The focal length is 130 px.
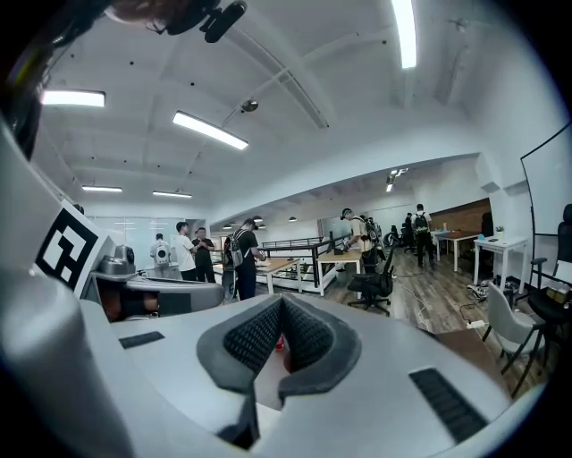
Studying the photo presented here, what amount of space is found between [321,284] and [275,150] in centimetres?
327.8

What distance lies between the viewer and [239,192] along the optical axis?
4.041 meters

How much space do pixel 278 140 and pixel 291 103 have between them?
1101 mm

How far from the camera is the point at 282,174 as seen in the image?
3069 millimetres

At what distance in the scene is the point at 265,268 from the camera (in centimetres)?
212.7

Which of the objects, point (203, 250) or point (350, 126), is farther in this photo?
point (203, 250)

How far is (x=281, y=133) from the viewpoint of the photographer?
2787 mm

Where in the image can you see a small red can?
(281, 343)

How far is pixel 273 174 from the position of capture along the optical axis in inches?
127.12

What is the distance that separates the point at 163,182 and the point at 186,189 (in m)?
0.912

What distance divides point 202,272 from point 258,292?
1.335m

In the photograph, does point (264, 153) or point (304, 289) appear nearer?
point (304, 289)

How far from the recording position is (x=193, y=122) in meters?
1.280

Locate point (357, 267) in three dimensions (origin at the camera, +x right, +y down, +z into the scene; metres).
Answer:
(1.206, 0.672, 2.008)

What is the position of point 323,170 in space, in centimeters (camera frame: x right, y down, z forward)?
(75.9, -109.4, 248.8)

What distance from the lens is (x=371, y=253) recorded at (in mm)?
2122

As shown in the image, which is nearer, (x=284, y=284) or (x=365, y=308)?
(x=365, y=308)

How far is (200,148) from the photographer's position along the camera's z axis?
2830 millimetres
